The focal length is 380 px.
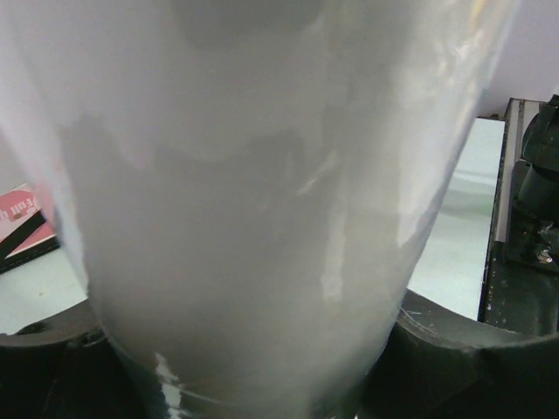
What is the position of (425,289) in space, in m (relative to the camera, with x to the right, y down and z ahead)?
(0.156, 0.085, 0.404)

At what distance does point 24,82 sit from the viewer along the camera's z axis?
46 millimetres

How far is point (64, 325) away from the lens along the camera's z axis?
7.3cm

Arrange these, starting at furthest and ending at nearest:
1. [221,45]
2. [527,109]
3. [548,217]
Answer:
1. [527,109]
2. [548,217]
3. [221,45]

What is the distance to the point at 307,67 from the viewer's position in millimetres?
42

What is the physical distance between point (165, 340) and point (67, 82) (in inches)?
1.67

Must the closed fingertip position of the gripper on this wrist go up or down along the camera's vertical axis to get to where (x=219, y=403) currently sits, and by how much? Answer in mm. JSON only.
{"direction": "down", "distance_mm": 18}

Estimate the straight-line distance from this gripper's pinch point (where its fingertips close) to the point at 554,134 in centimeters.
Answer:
36.5

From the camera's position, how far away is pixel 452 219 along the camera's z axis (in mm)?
481

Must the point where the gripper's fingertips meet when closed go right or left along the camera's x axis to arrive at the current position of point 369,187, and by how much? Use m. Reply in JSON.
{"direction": "right", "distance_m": 0.019}

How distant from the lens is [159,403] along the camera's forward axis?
0.078 m

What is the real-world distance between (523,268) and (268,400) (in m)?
0.433

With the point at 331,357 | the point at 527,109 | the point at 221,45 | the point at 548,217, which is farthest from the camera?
the point at 527,109

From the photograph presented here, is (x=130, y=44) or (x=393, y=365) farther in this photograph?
(x=393, y=365)

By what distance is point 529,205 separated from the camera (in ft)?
1.457

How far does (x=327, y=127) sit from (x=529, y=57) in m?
0.771

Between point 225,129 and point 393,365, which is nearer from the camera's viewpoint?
point 225,129

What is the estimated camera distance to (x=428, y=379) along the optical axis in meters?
0.067

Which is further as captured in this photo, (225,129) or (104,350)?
(104,350)

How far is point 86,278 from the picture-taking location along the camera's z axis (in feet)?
0.213

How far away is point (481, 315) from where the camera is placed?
0.375 metres

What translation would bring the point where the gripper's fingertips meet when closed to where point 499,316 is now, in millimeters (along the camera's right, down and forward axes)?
(221, 86, 221)

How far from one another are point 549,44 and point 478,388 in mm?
755

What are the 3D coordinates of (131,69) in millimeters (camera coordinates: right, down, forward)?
(-17, -16, 42)

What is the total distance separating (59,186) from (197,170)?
22 millimetres

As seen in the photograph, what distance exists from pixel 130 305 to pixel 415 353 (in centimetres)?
5.3

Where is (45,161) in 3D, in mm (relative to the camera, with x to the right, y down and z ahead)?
(-33, -7, 51)
